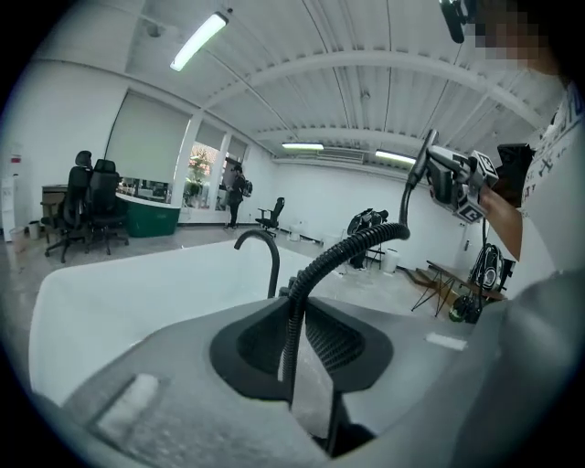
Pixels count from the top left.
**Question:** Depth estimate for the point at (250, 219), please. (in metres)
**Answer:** 4.5m

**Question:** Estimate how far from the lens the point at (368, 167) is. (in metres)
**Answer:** 3.2m

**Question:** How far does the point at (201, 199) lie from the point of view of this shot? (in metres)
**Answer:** 3.0m

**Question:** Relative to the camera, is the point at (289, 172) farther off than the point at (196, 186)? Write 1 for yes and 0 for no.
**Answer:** 1

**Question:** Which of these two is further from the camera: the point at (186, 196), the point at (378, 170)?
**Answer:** the point at (378, 170)

